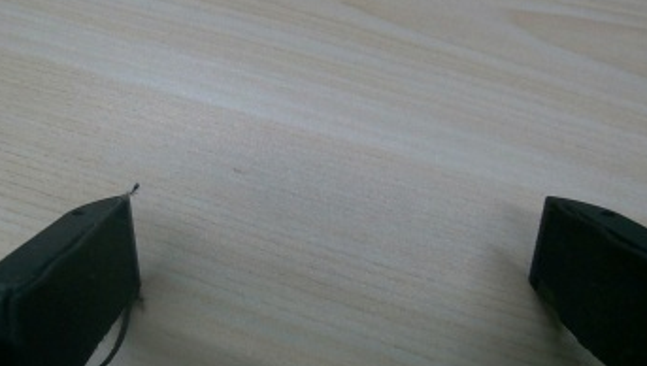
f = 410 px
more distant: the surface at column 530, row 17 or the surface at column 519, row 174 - the surface at column 530, row 17
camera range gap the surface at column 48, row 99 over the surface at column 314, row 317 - 0.022 metres
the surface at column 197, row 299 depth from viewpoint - 0.103 metres
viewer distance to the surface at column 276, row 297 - 0.105 metres
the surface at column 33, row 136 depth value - 0.120 metres
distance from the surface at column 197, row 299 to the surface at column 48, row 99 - 0.083 metres
